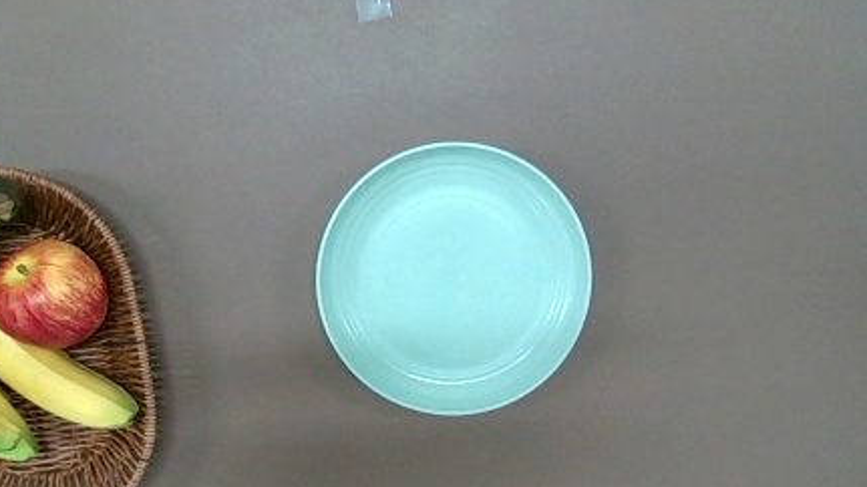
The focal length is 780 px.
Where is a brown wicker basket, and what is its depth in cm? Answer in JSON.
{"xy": [83, 471], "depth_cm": 60.2}
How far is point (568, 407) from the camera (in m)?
0.597
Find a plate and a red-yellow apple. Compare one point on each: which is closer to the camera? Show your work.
Plate: at (455, 254), depth ≈ 57.6 cm
Red-yellow apple: at (47, 290), depth ≈ 52.2 cm
Depths: 52.2 < 57.6
Closer: red-yellow apple
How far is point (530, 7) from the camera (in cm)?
55.1
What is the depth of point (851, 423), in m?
0.595
